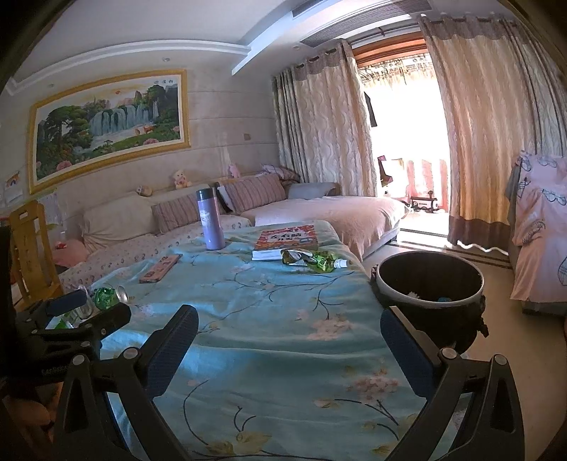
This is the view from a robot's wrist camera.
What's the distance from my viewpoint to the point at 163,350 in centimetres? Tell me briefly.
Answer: Close to 7 cm.
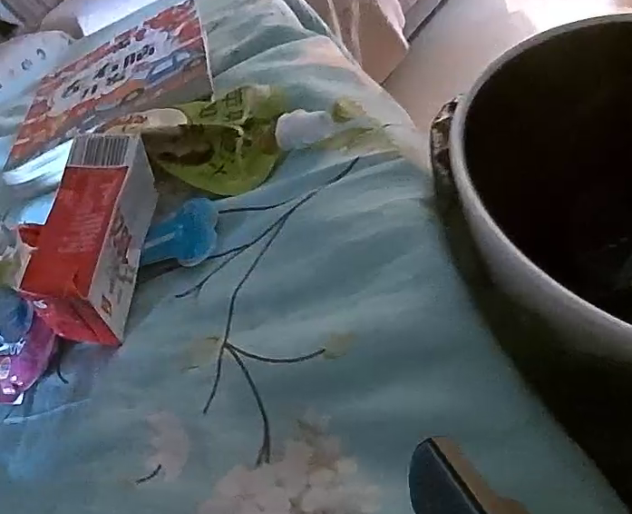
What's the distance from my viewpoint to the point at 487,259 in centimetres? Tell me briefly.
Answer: Close to 17 cm.
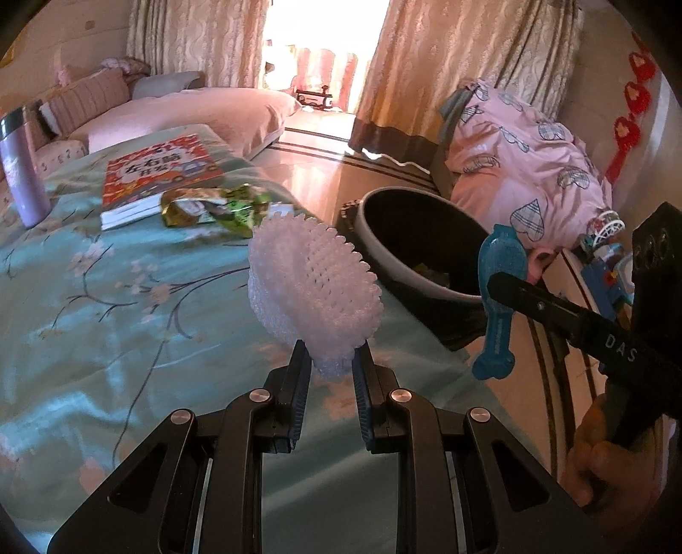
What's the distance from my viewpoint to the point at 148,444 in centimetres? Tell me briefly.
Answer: Close to 5 cm.
